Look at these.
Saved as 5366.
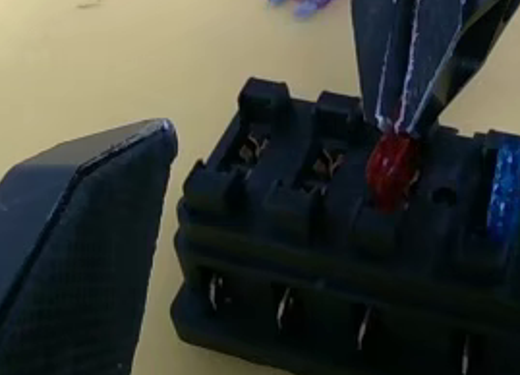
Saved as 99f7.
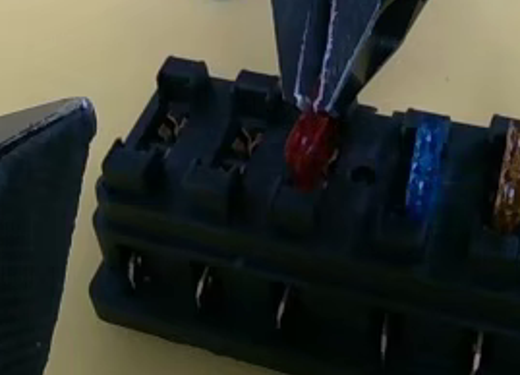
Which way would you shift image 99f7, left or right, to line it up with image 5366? right
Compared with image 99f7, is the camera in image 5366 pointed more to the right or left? left
